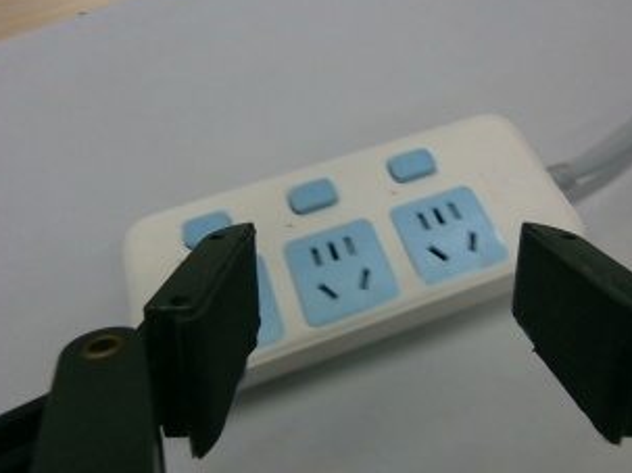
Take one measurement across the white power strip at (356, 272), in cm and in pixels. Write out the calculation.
Real span ≈ 7.2 cm
Opposite edges: (321, 166), (379, 338)
Span in pixels = √((379 − 321)² + (338 − 166)²) = 182 px
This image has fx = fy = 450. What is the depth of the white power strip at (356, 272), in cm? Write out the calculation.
Distance = focal length × real span / span in pixels = 450 × 7.2 / 182 = 17.8 cm
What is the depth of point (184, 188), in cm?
21.9
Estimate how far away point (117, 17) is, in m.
0.29
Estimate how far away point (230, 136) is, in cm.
23.4
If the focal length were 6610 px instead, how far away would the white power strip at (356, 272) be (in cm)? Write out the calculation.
Distance = focal length × real span / span in pixels = 6610 × 7.2 / 182 = 261.5 cm
